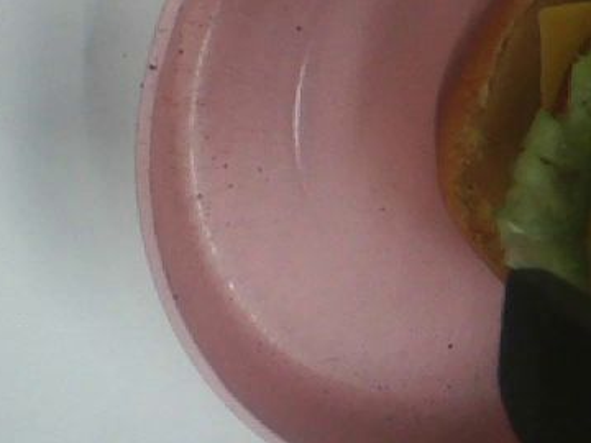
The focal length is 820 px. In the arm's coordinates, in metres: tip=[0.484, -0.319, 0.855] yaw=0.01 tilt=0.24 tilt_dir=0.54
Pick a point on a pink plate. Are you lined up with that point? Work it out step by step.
Pink plate: pixel (332, 304)
Where the gripper would land: (130, 188)
Offset right in the picture ~ 0.055 m
Offset up in the picture ~ -0.038 m
Picture right, in the arm's axes = (cos(yaw), sin(yaw)) = (cos(0.01), sin(0.01)) = (1.000, 0.010)
Picture up, in the arm's axes = (-sin(yaw), cos(yaw)) = (-0.010, 1.000)
Move = offset right * picture right + offset up * picture up = 0.055 * (1.000, 0.010) + (-0.038) * (-0.010, 1.000) = (0.055, -0.037) m
Goal = tip + move = (0.484, -0.319) + (0.055, -0.037) = (0.539, -0.356) m
Distance to move = sqrt(0.055**2 + (-0.037)**2) = 0.066 m
Lined up (within 0.02 m)? 0.066 >= 0.02, so no
